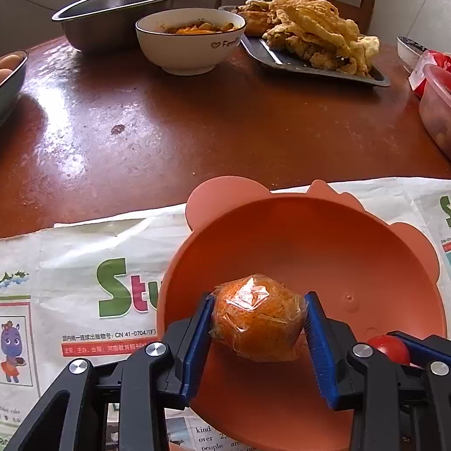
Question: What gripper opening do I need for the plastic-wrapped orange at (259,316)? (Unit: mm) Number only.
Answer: 36

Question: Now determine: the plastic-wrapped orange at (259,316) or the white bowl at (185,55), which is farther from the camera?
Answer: white bowl

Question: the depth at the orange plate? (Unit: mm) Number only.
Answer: 154

